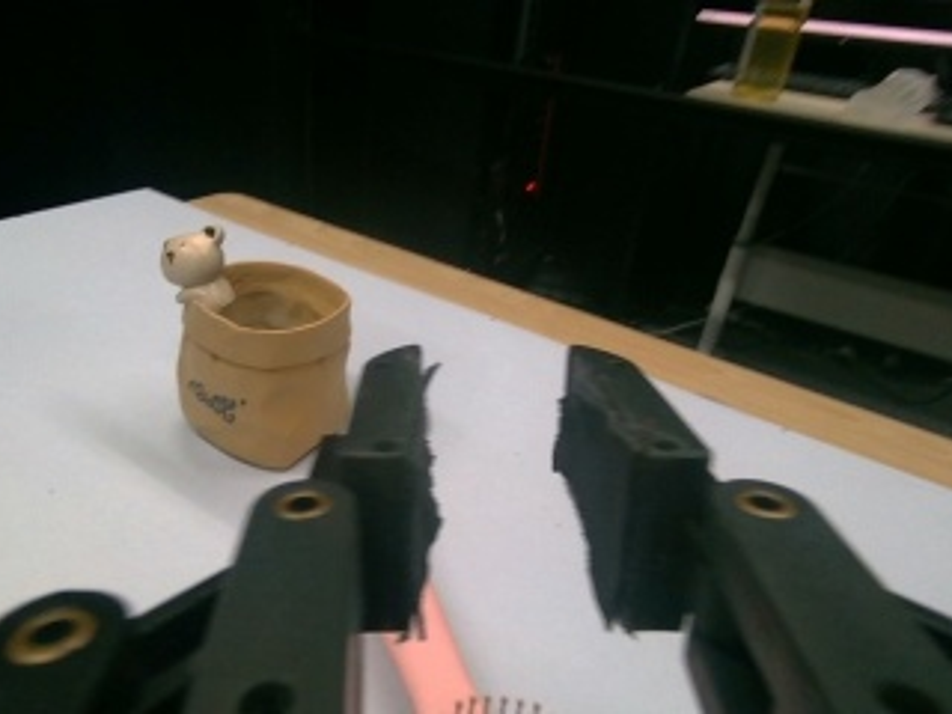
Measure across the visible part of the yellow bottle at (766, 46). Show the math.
Real span ~ 8.7 cm
Endpoints: (744, 39), (795, 55)
Span in pixels = sqrt((795 - 744)**2 + (55 - 39)**2) = 53 px
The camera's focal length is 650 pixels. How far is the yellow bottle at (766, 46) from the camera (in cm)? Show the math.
Depth = focal length * real span / span in pixels = 650 * 8.7 / 53 = 106.7 cm
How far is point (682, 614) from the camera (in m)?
0.076
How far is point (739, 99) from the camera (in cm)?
109.8
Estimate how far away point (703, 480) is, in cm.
7.0
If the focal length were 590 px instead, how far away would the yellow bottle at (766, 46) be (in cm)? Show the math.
Depth = focal length * real span / span in pixels = 590 * 8.7 / 53 = 96.8 cm
